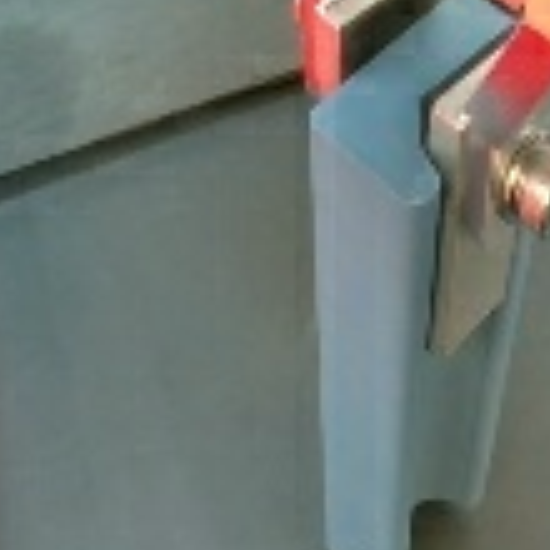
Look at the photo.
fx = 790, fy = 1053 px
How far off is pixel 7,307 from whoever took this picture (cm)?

The depth is 26.6 cm.

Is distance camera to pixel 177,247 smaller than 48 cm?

yep

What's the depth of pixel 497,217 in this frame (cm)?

Maybe 11.8 cm.

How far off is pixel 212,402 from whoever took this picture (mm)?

Pixel 212,402 sits about 235 mm away.

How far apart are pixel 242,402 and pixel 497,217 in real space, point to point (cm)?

About 12.8 cm, straight-line.

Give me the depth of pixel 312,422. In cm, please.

The depth is 22.7 cm.

